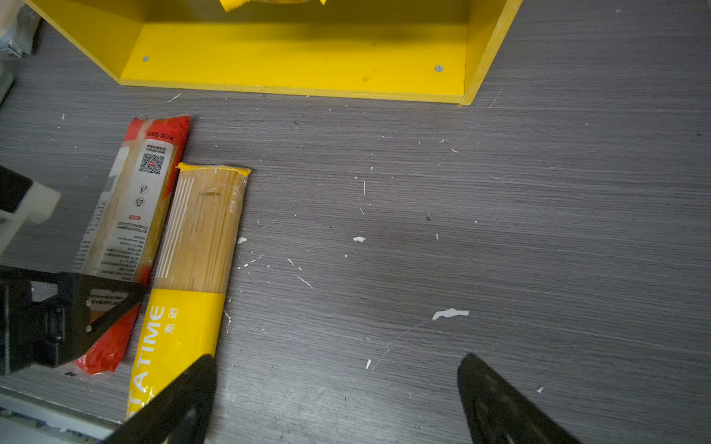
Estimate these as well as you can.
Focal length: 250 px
depth reading for the spot at pixel (x=164, y=271): 25.8 cm
sensor-to-spot at pixel (x=437, y=183) distance: 27.7 cm
the spot at pixel (x=481, y=329) camera distance: 23.2 cm
Distance (the spot at pixel (x=481, y=329), the spot at pixel (x=365, y=240)): 13.5 cm
Euclidean the spot at pixel (x=164, y=271)–the spot at pixel (x=437, y=183): 30.5 cm
range the spot at pixel (x=267, y=267) to the spot at pixel (x=197, y=232): 8.2 cm
